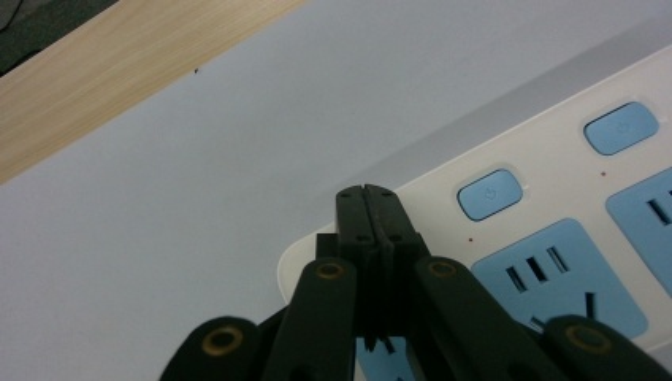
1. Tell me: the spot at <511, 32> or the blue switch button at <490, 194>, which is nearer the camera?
blue switch button at <490, 194>
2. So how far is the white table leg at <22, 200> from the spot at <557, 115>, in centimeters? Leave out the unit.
no white table leg in this image
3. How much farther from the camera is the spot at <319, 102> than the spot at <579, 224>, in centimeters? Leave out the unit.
6.1
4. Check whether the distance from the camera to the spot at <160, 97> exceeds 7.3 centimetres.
yep
